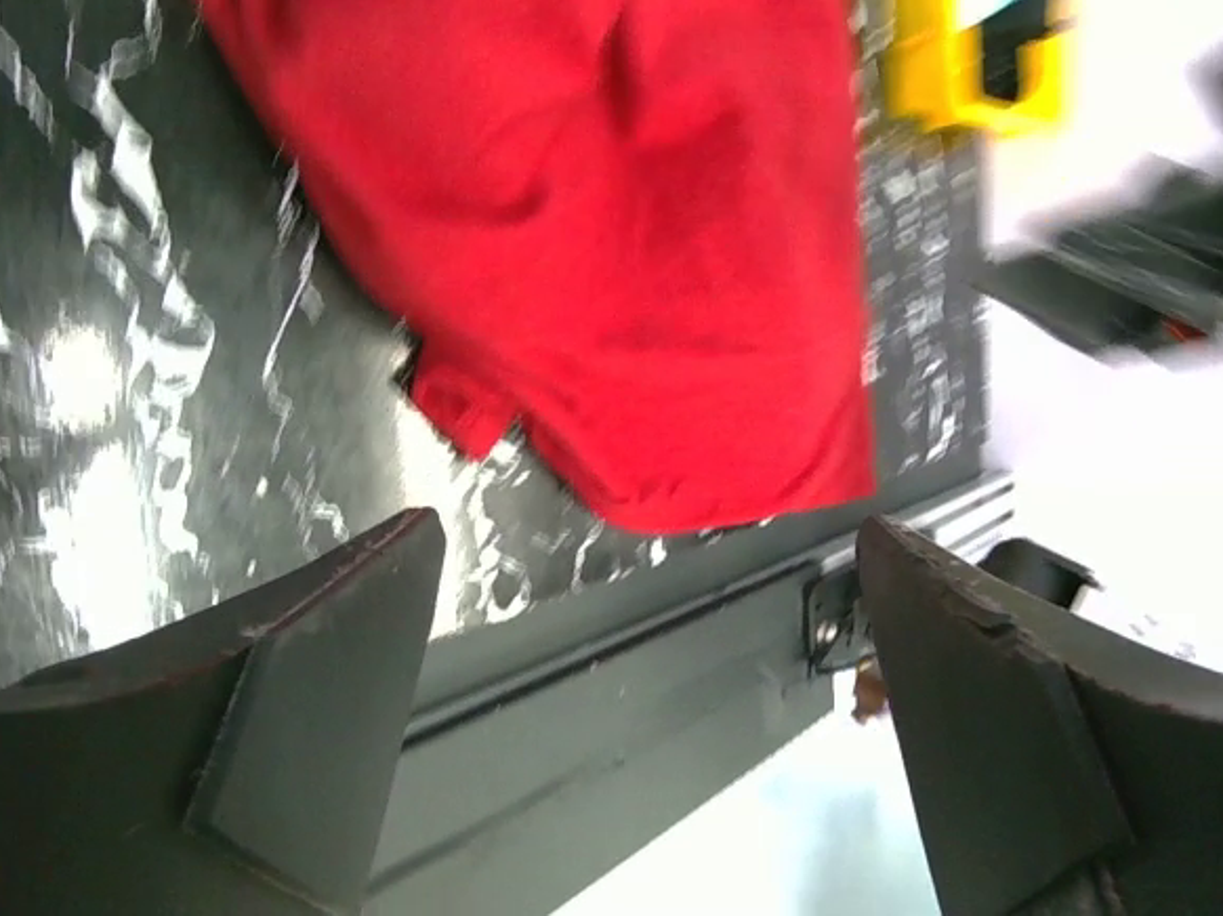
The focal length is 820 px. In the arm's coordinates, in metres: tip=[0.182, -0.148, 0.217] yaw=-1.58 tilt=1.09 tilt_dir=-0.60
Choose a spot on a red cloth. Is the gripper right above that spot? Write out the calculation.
Red cloth: at (566, 122)
Where the gripper would land: (217, 451)
Error right in the image ≈ 0.128 m
Error up in the image ≈ 0.139 m
Image right, in the arm's axes = (cos(yaw), sin(yaw)) = (cos(-1.58), sin(-1.58)) = (-0.009, -1.000)
Image up, in the arm's axes = (-sin(yaw), cos(yaw)) = (1.000, -0.009)
Move = error right × image right + error up × image up = 0.128 × (-0.009, -1.000) + 0.139 × (1.000, -0.009) = (0.138, -0.129) m
Target = tip + move = (0.182, -0.148) + (0.138, -0.129) = (0.320, -0.277) m
Distance to move = √(0.138² + (-0.129)²) = 0.189 m
Lined up (within 0.02 m)? 0.189 ≥ 0.02, so no
